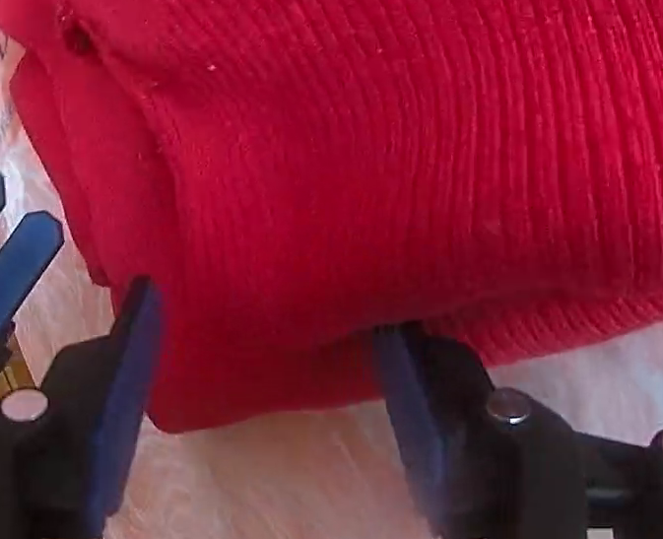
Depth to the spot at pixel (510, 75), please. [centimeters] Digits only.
7.6

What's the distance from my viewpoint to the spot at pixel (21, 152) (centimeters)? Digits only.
33.4

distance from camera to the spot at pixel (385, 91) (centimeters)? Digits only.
9.0

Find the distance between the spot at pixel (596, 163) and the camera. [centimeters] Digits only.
7.1

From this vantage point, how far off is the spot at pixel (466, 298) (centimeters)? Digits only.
9.2

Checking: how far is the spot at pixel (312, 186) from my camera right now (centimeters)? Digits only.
10.6

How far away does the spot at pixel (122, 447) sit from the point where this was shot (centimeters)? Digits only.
8.3

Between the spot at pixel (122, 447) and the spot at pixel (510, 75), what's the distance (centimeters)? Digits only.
7.6

